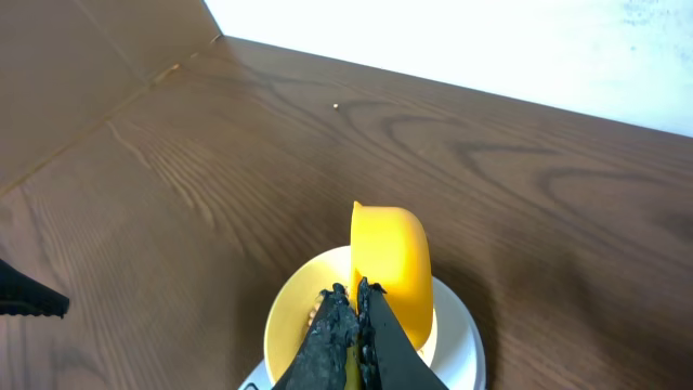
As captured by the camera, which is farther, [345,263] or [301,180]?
[301,180]

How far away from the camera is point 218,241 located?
429mm

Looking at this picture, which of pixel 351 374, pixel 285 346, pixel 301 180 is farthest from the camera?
pixel 301 180

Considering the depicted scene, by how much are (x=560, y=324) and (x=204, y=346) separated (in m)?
0.319

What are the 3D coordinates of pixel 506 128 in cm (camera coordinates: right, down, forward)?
(18.9, -7.5, 40.6)

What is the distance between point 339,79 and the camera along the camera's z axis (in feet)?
1.897

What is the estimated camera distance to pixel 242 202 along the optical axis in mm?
461

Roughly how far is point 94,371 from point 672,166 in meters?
0.604

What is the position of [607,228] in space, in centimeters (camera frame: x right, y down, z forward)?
(23.0, 3.0, 30.2)

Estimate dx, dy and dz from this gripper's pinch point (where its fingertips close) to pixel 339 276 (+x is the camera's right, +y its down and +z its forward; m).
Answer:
(-0.003, 0.031, 0.180)

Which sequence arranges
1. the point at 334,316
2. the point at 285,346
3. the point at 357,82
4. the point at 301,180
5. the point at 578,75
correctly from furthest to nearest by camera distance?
the point at 357,82, the point at 301,180, the point at 578,75, the point at 285,346, the point at 334,316

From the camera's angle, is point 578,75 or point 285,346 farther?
point 578,75

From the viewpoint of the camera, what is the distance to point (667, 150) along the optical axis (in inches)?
13.03

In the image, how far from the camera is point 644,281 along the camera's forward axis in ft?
0.884

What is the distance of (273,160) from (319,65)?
0.231 m

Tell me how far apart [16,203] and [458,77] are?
0.794 m

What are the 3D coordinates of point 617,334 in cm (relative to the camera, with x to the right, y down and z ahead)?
(20.0, 10.3, 25.3)

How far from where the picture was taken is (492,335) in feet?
0.909

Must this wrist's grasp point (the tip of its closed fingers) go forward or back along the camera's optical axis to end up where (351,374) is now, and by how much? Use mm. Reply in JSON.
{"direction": "back", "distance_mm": 33}

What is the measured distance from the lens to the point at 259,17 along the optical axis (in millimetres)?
700

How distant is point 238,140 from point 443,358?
436mm

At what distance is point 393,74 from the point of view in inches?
21.32

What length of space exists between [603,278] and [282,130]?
42.9cm

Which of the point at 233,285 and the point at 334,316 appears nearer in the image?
the point at 334,316

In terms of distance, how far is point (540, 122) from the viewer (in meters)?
0.397

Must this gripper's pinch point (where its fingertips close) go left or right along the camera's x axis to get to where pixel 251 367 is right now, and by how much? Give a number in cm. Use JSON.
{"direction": "left", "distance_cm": 8.3}

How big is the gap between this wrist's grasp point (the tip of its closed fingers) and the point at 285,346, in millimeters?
176
